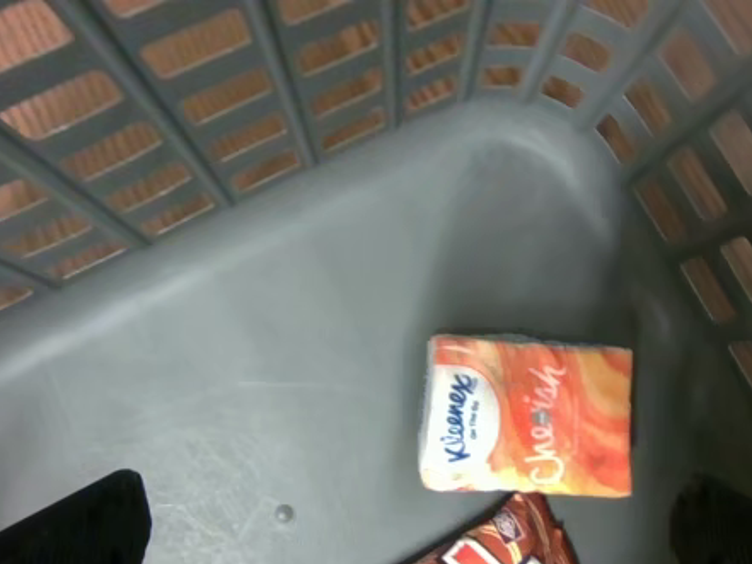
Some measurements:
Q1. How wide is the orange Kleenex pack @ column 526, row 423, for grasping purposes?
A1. My estimate is 7.3 centimeters.

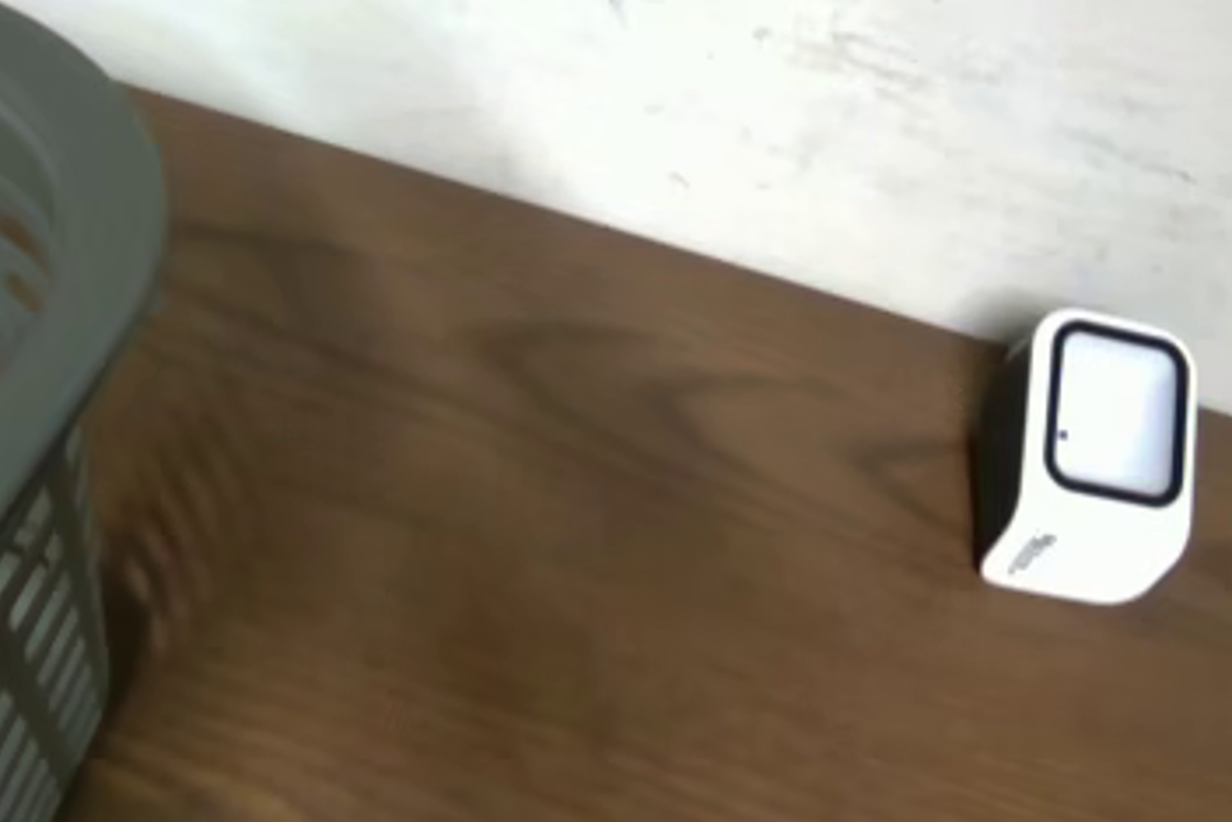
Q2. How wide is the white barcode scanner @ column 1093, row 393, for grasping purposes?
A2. My estimate is 10.0 centimeters.

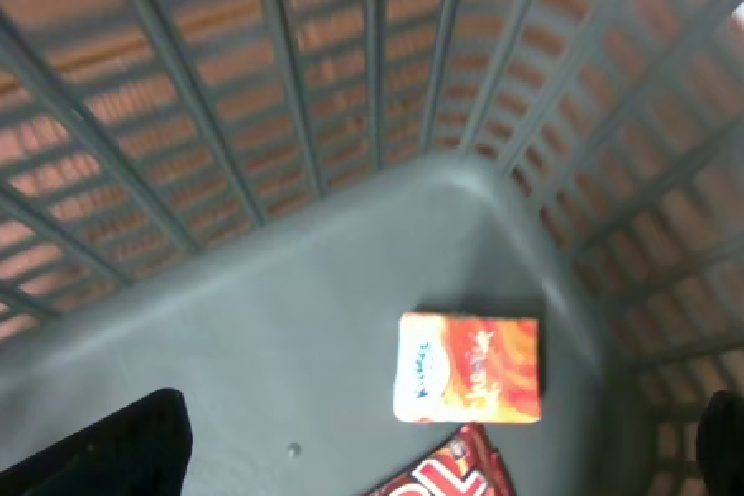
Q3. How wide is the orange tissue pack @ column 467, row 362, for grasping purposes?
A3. My estimate is 5.2 centimeters.

